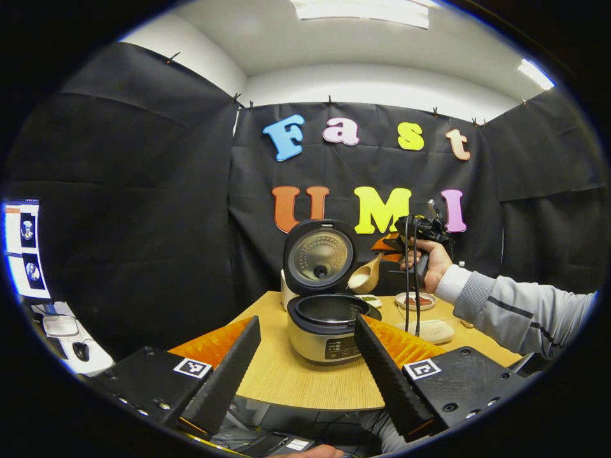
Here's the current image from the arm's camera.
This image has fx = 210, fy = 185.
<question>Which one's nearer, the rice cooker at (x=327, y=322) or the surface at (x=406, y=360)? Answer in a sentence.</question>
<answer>Comparing the rice cooker at (x=327, y=322) with the surface at (x=406, y=360), the nearer to the camera is the surface at (x=406, y=360).</answer>
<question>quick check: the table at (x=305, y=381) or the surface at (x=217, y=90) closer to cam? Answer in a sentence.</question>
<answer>Weighing the table at (x=305, y=381) against the surface at (x=217, y=90) for camera distance, the nearer is the table at (x=305, y=381).</answer>
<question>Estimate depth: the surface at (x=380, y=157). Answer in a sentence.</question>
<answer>Relative to the camera, the surface at (x=380, y=157) sits at a depth of 105.3 cm.</answer>
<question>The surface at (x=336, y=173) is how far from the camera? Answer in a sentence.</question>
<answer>The distance from the camera to the surface at (x=336, y=173) is 107.4 cm.</answer>
